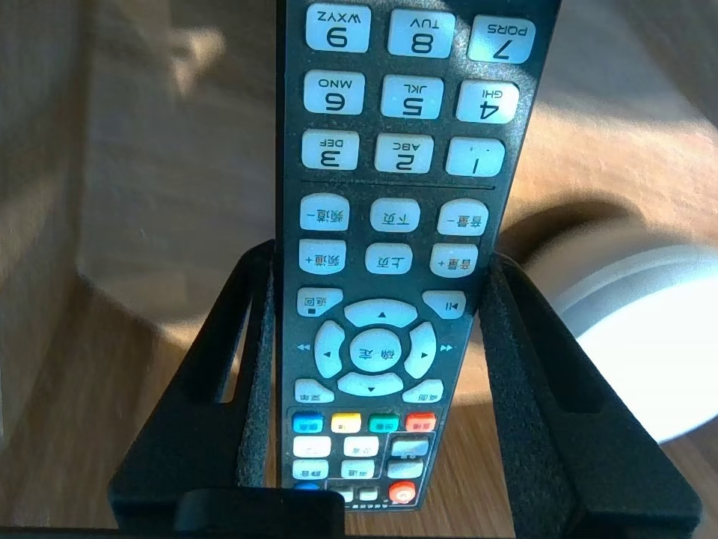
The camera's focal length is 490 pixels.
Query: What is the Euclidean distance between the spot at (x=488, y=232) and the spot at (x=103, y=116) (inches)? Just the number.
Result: 4.2
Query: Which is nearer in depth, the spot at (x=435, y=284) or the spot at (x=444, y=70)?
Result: spot at (x=444, y=70)
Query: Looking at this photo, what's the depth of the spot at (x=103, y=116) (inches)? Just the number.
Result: 5.1
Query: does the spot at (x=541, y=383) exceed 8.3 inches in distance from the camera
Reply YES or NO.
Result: NO
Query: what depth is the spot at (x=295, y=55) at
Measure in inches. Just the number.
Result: 3.8
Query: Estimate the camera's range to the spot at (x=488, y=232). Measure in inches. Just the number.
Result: 4.7
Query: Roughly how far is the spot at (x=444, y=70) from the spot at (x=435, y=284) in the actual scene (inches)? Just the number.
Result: 2.0
